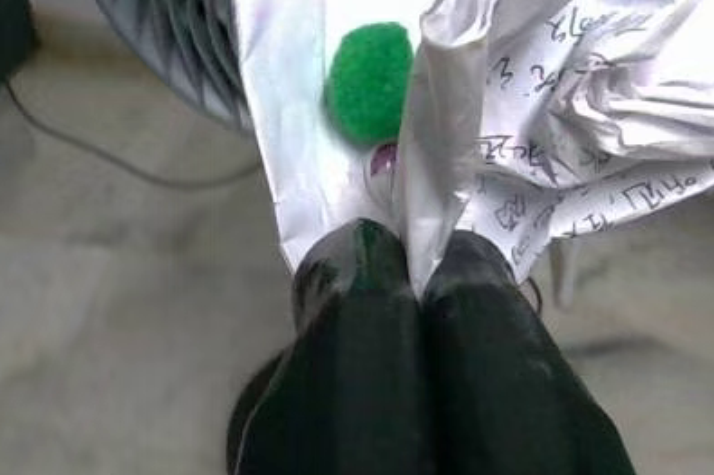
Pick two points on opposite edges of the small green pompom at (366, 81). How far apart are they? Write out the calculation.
True span ~ 2.0 cm
Edge pixels: (355, 145), (376, 24)
Apparent span = sqrt((376 - 355)**2 + (145 - 24)**2) = 123 px
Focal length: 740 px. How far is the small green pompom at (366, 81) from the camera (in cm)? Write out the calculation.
Distance = focal length * true span / apparent span = 740 * 2.0 / 123 = 12.0 cm
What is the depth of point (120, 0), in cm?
37.5
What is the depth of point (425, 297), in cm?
8.1
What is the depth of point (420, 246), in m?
0.090
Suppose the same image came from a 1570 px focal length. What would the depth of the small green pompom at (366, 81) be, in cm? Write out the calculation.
Distance = focal length * true span / apparent span = 1570 * 2.0 / 123 = 25.5 cm
